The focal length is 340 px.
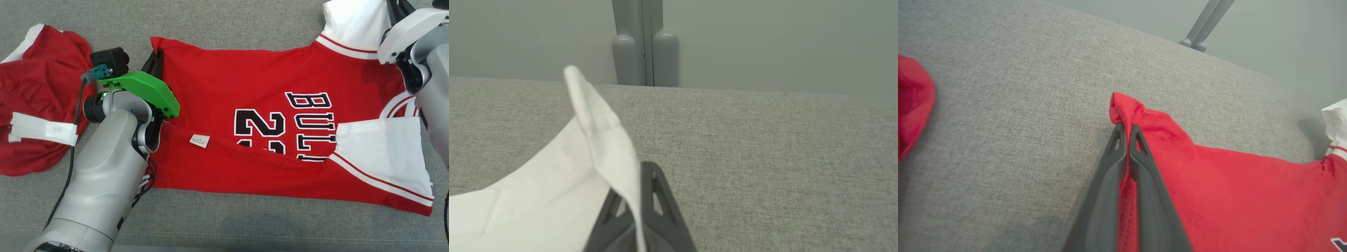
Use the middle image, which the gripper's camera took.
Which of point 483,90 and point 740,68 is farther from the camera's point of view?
point 740,68

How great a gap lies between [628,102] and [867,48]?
381mm

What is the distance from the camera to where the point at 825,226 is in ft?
0.487

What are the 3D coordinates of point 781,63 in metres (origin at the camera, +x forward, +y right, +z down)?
(0.490, 0.147, -0.085)

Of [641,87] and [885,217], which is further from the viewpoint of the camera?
[641,87]

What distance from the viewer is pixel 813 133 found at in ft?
0.614

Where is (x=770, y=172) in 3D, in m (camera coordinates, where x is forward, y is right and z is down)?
(0.165, 0.046, 0.022)

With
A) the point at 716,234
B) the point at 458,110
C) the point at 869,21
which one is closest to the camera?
the point at 716,234

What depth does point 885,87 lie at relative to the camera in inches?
19.53

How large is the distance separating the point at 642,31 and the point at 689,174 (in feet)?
1.170

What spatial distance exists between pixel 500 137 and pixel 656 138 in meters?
0.089

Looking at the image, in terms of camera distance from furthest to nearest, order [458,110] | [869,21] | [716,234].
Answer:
[869,21] → [458,110] → [716,234]

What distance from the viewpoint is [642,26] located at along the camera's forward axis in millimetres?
472

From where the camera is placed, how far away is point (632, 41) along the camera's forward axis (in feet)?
1.573

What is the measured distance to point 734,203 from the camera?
15.2cm

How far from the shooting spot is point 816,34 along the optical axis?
45.5cm

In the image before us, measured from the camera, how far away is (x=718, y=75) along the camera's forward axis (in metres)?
0.517

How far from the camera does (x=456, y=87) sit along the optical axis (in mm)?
212

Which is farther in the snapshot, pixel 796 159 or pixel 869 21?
pixel 869 21

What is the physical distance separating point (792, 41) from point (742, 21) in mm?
70

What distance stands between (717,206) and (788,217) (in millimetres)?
30

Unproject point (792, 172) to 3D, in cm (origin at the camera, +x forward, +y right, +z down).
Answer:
(16.6, 5.6, 2.2)

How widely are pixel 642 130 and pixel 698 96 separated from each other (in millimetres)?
45
